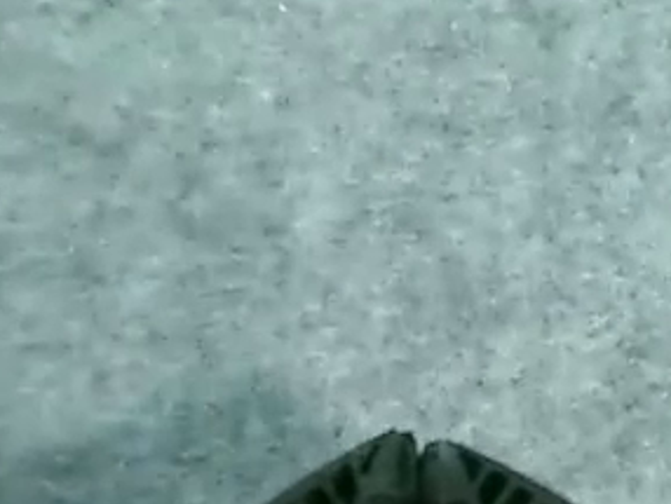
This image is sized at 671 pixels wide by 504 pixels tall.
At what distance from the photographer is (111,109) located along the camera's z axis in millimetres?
163

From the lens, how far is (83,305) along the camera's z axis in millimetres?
155

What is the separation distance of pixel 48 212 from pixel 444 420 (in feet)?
0.207

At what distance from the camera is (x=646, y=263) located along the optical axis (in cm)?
15.9

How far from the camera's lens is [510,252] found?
159 mm

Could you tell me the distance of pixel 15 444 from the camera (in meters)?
0.150

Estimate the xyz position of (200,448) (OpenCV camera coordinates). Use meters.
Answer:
(-0.018, 0.027, 0.151)

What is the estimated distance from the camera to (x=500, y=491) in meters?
0.115

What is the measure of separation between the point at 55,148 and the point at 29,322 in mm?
25

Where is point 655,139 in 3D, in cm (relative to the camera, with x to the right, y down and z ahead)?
(5.1, -1.8, 16.5)

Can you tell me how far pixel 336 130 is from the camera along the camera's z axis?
0.163 metres

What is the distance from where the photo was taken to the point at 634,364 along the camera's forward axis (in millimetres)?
155

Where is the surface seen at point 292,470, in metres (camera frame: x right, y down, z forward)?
(-0.006, 0.030, 0.150)

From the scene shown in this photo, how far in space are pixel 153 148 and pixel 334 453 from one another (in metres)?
0.052

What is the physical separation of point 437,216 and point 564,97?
0.096 feet

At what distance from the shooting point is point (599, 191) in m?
0.162

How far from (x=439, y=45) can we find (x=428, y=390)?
55 millimetres

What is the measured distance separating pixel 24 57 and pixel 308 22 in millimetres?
41
